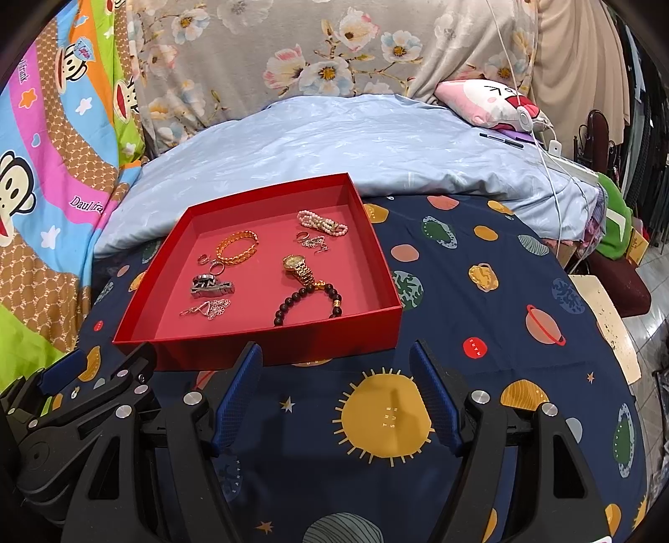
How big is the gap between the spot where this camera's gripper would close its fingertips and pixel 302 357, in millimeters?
64

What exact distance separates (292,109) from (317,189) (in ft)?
2.463

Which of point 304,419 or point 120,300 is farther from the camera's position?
point 120,300

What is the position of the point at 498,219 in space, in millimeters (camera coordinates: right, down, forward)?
(231, -89, 310)

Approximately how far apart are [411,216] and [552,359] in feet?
0.791

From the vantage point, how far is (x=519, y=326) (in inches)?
7.37

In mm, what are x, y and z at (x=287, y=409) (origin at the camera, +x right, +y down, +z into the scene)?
(-34, 91, 165)

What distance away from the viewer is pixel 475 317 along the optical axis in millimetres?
201

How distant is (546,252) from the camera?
25.0cm

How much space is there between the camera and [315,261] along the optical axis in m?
0.279

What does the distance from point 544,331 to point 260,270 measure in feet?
0.974

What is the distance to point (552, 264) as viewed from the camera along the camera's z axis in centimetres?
23.4

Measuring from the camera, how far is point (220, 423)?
0.064 metres

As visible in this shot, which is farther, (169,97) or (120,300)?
(169,97)

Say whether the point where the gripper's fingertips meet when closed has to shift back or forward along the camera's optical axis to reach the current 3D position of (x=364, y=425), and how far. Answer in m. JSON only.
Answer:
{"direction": "forward", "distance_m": 0.023}

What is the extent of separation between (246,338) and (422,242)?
0.709 feet

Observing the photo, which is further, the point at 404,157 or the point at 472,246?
the point at 404,157

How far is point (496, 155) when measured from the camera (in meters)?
0.439

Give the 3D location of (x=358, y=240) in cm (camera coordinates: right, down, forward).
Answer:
(2.5, -4.6, 29.3)

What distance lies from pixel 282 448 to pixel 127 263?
0.414 m

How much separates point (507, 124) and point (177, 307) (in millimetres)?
1030

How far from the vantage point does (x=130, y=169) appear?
22.67 inches

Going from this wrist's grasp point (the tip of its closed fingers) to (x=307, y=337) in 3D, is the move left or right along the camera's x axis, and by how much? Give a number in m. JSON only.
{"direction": "left", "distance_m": 0.020}

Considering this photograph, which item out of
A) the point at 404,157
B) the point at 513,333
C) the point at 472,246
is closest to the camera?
the point at 513,333

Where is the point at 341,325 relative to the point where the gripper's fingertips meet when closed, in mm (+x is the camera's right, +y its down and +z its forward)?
(2, -9, 32)

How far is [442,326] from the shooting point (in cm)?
20.0

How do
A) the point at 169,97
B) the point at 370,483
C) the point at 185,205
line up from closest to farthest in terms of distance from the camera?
the point at 370,483 < the point at 185,205 < the point at 169,97
